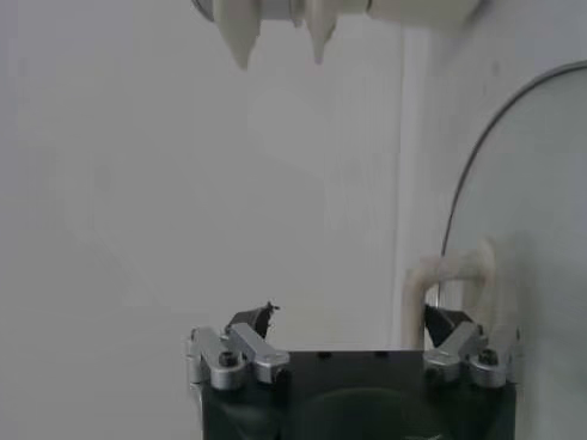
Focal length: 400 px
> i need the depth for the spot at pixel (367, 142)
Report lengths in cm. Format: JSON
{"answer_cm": 56}
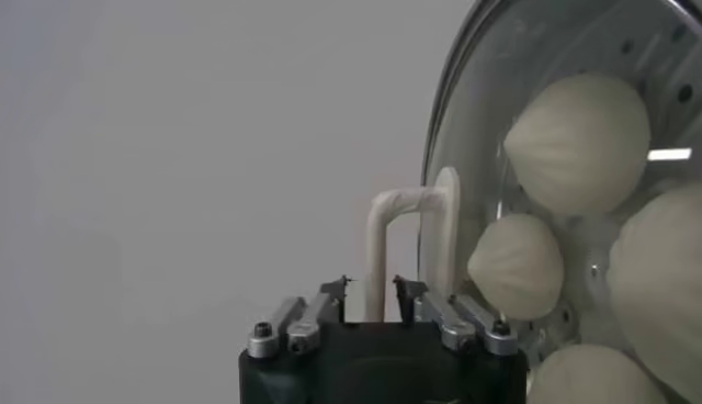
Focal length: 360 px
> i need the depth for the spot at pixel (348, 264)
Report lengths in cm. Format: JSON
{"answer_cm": 51}
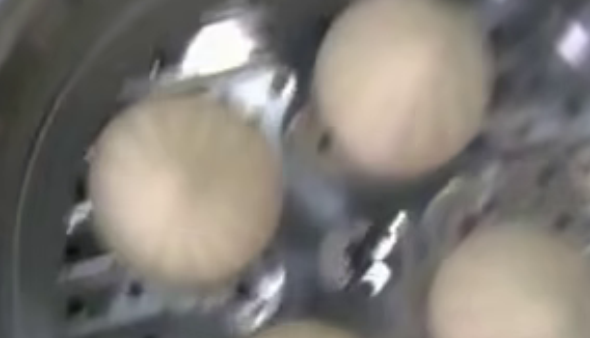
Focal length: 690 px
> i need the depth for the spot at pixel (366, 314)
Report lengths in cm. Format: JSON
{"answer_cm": 28}
